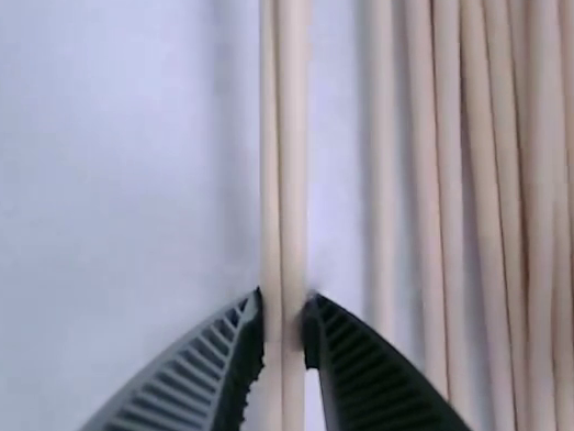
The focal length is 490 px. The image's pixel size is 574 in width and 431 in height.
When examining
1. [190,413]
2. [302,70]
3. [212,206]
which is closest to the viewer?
[190,413]

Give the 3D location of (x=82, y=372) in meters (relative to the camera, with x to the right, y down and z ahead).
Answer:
(-0.063, 0.048, 0.155)

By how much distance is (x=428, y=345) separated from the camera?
14.3cm

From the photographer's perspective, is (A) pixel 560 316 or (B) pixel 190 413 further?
(A) pixel 560 316

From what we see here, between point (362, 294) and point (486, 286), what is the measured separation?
35 millimetres

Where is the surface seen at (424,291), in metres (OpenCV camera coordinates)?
(0.039, 0.022, 0.141)

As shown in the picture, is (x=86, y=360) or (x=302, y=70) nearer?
(x=302, y=70)

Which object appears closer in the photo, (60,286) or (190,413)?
(190,413)

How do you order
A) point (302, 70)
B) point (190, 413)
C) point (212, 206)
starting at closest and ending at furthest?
point (190, 413) → point (302, 70) → point (212, 206)

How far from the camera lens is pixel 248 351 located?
4.46 inches

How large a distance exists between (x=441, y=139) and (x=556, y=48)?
0.036m

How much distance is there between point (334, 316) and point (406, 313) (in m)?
0.035

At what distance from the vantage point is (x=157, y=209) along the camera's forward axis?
144 mm

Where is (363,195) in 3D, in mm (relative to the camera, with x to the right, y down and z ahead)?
(22, -6, 139)

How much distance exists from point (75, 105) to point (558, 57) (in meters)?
0.130

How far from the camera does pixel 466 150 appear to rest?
136mm

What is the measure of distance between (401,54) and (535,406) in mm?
107

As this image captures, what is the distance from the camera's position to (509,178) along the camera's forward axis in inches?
5.26

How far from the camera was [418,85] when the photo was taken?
0.429 ft

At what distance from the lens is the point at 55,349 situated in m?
0.155

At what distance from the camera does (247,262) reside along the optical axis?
0.145 meters

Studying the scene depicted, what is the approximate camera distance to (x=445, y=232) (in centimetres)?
13.7

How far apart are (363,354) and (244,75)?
0.262 ft
